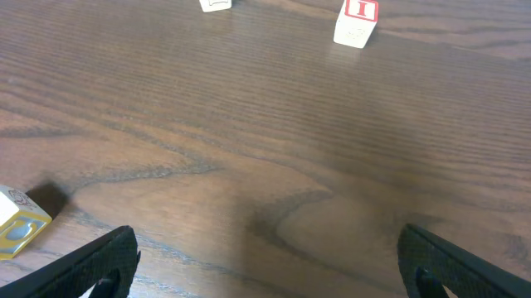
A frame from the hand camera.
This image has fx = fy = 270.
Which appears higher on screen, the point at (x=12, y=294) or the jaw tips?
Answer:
the jaw tips
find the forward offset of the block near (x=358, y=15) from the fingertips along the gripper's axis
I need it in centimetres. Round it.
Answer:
19 centimetres
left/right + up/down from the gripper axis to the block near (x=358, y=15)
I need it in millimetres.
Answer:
right: 82 millimetres, up: 80 millimetres
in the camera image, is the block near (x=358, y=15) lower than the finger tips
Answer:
no
